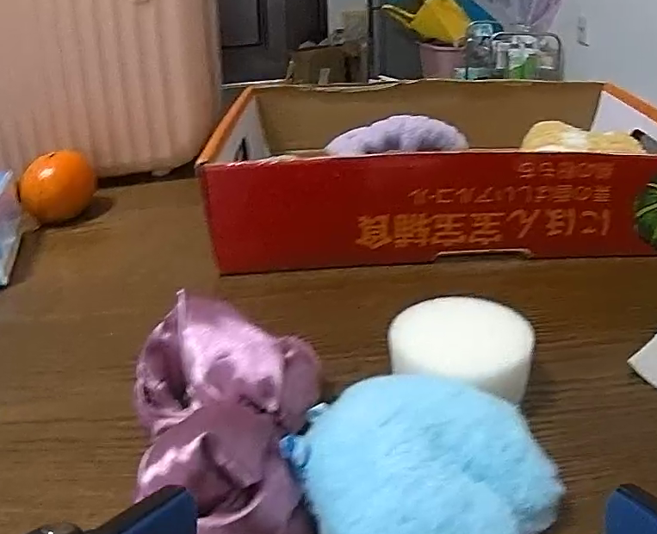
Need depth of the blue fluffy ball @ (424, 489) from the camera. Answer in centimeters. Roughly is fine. 18 centimeters
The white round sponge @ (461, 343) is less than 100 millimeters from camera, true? nope
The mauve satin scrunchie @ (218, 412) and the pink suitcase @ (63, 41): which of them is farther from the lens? the pink suitcase
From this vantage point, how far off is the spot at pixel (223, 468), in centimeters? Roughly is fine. 18 centimeters
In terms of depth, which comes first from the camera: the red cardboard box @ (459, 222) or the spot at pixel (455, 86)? the red cardboard box @ (459, 222)
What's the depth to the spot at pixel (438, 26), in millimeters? 2552 millimeters
